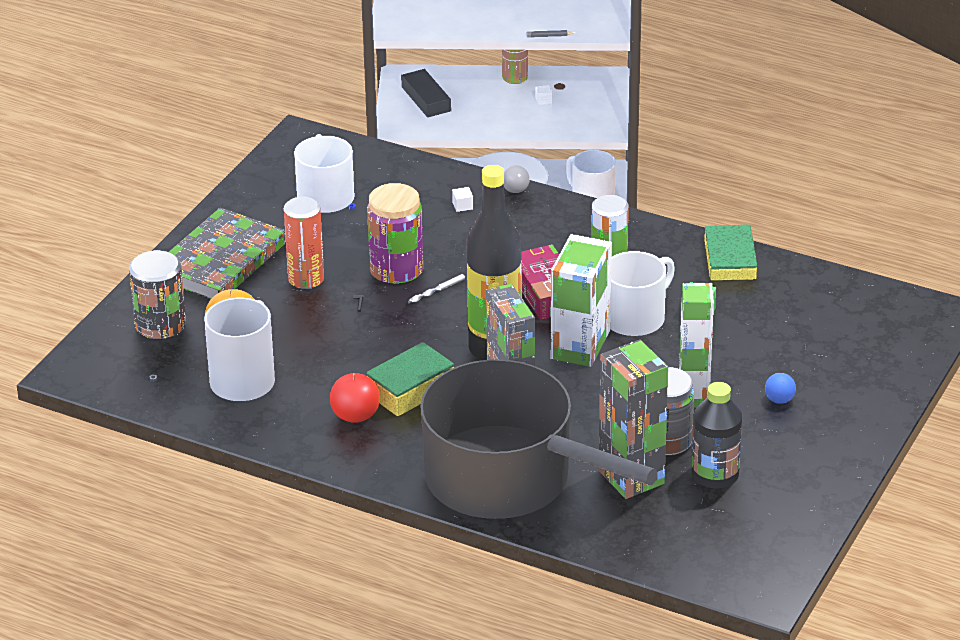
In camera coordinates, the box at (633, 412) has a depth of 3.89m.
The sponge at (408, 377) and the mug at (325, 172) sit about 0.48m from each other.
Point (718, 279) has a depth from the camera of 4.36m.
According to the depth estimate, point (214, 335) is 4.09m from the camera.
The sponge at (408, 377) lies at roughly 4.12m from the camera.
